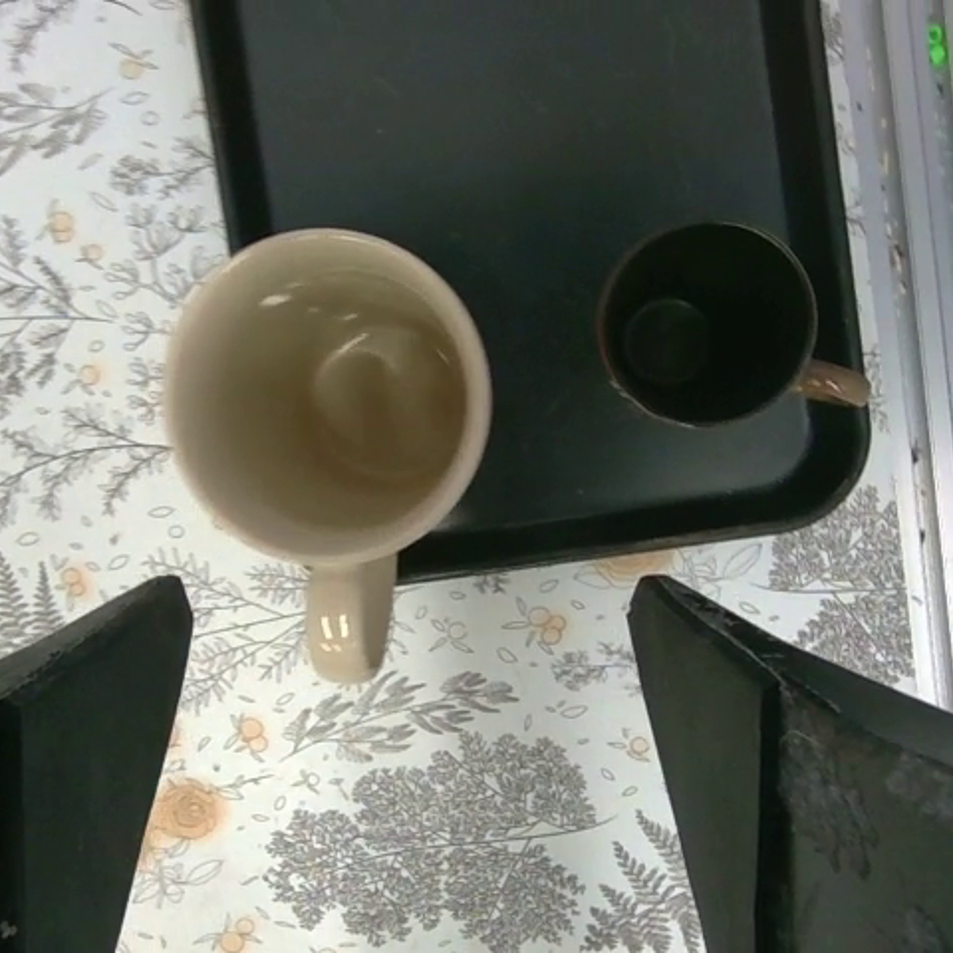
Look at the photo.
Question: Suppose the cream mug at pixel (326, 366) got nudged directly away from the dark mug at pixel (705, 308). Would it move to the right or left in the image?
Answer: left

Question: If the dark mug at pixel (705, 308) were pushed straight toward the cream mug at pixel (326, 366), which way would it move from the camera's view, right or left?
Answer: left

